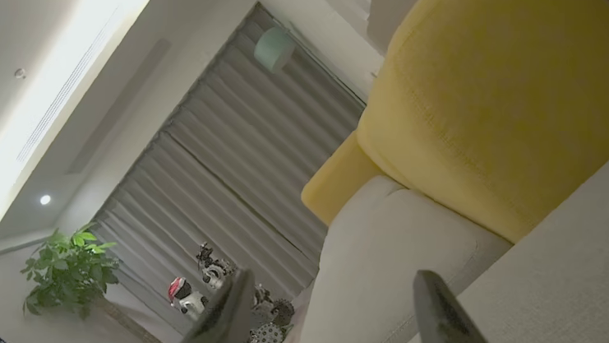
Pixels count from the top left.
Operator: Let me know the depth of pixel 298,260. A rough figure will do.
Robot: 3.9 meters
Operator: Let me know the depth of pixel 586,132. A rough figure will do.
Robot: 0.6 meters
Operator: Let me know the depth of pixel 543,35. A rough figure will do.
Robot: 0.6 meters
Operator: Let me know the depth of pixel 393,186. A rough figure will do.
Robot: 1.9 meters
Operator: Let me know the depth of pixel 218,65. A rough figure will do.
Robot: 4.0 meters
Operator: Let me know the depth of pixel 38,208. A rough figure will do.
Robot: 3.8 meters
